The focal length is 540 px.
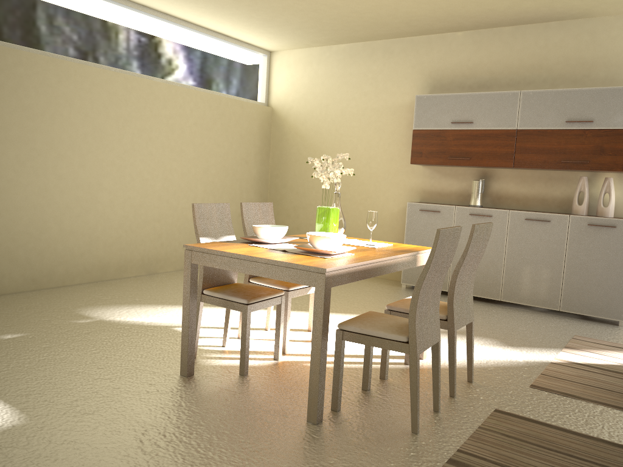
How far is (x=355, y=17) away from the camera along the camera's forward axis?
5875mm

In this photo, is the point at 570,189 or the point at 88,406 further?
the point at 570,189

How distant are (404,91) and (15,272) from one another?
469cm

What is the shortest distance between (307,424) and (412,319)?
0.74 m

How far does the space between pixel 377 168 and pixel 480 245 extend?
3752 millimetres

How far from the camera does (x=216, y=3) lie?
18.6 ft

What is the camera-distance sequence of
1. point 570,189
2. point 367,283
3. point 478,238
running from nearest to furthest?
point 478,238, point 570,189, point 367,283

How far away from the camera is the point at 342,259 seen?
294cm

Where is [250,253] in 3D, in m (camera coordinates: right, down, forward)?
(-0.33, 0.11, 2.97)

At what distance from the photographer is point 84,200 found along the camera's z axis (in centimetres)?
547

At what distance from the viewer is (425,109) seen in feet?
20.0

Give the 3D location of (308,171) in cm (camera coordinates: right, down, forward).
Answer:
(-5, -86, 747)

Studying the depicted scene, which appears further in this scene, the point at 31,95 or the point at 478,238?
the point at 31,95

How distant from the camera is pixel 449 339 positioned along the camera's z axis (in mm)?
3136

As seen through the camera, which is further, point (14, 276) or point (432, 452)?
point (14, 276)

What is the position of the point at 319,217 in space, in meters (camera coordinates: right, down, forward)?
(0.05, -0.11, 3.52)

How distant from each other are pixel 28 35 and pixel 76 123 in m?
0.86

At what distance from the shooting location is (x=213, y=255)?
303 centimetres

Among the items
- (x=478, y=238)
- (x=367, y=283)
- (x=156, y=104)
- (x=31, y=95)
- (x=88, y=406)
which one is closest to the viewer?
(x=88, y=406)

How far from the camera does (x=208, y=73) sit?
6830 mm

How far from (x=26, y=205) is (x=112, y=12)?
2227mm

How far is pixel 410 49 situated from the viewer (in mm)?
6531

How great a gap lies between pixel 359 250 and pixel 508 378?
131cm
